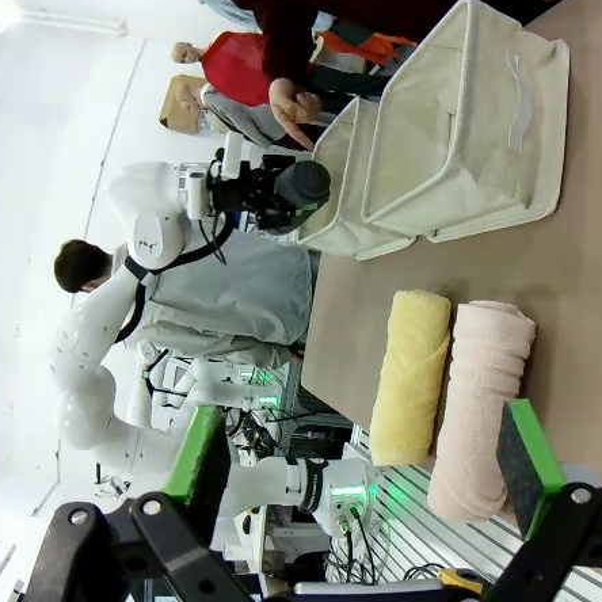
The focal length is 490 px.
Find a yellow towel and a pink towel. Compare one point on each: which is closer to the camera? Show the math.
Yellow towel: at (418, 334), depth ≈ 59.7 cm
Pink towel: at (494, 336), depth ≈ 44.8 cm
Depths: 44.8 < 59.7
Closer: pink towel
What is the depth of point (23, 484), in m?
3.730
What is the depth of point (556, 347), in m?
0.446
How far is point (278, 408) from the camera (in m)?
2.163
